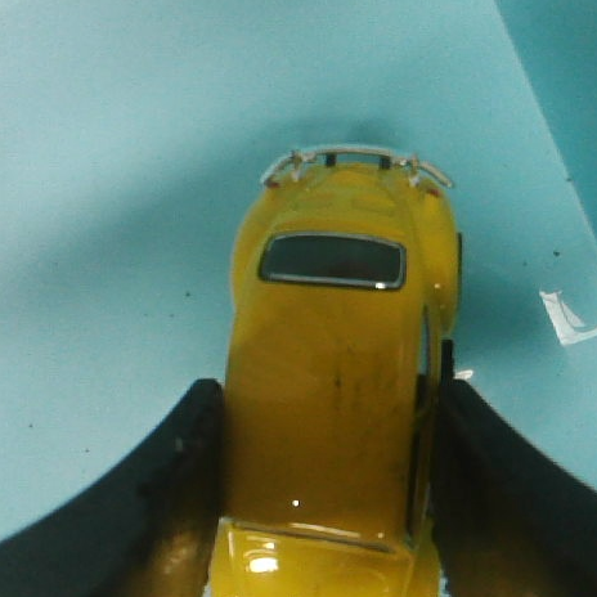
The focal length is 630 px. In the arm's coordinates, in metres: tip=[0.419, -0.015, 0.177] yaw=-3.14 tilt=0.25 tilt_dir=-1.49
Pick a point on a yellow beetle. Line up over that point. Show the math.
Yellow beetle: at (333, 382)
Spot straight below the gripper: (325, 458)
Gap right in the image: about 0.001 m
Gap up in the image: about 0.018 m
Image right, in the arm's axes = (cos(yaw), sin(yaw)) = (cos(-3.14), sin(-3.14)) = (-1.000, -0.002)
Image up, in the arm's axes = (-sin(yaw), cos(yaw)) = (0.002, -1.000)
Move = gap right * image right + gap up * image up = 0.001 * (-1.000, -0.002) + 0.018 * (0.002, -1.000) = (-0.001, -0.018) m
Goal = tip + move = (0.419, -0.015) + (-0.001, -0.018) = (0.418, -0.033) m
Distance to move = sqrt((-0.001)^2 + (-0.018)^2) = 0.018 m
Already lined up (within 0.02 m)? 0.018 < 0.02, so yes
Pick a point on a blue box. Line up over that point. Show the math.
Blue box: at (71, 188)
Spot straight below the gripper: (325, 458)
Gap right in the image: about -0.069 m
Gap up in the image: about 0.049 m
Image right, in the arm's axes = (cos(yaw), sin(yaw)) = (cos(-3.14), sin(-3.14)) = (-1.000, -0.002)
Image up, in the arm's axes = (-sin(yaw), cos(yaw)) = (0.002, -1.000)
Move = gap right * image right + gap up * image up = -0.069 * (-1.000, -0.002) + 0.049 * (0.002, -1.000) = (0.069, -0.049) m
Goal = tip + move = (0.419, -0.015) + (0.069, -0.049) = (0.488, -0.064) m
Distance to move = sqrt(0.069^2 + (-0.049)^2) = 0.085 m
Already lined up (within 0.02 m)? 0.085 >= 0.02, so no
